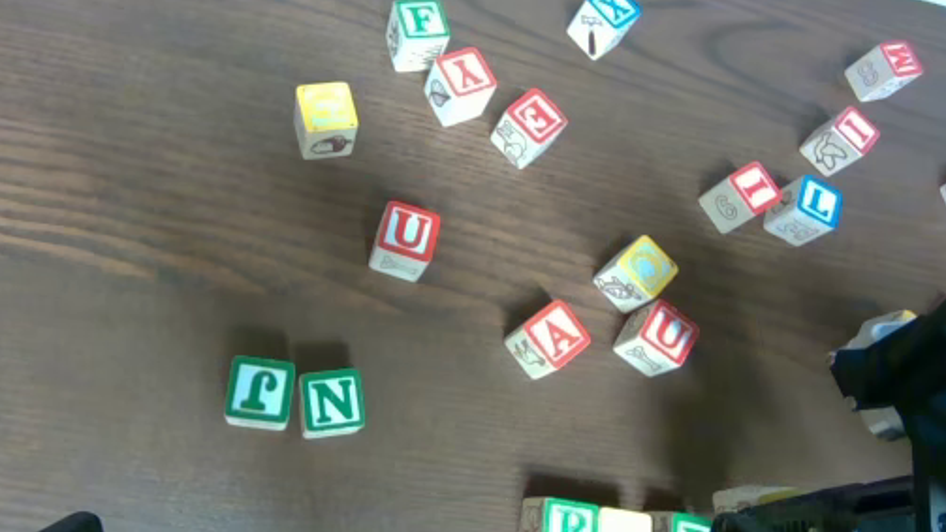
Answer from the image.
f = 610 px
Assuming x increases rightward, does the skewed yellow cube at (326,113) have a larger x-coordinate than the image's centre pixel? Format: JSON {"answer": "no"}
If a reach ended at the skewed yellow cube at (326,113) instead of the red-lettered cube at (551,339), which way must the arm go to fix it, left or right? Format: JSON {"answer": "right"}
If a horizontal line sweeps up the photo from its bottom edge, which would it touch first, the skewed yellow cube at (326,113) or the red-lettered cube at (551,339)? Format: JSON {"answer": "the red-lettered cube"}
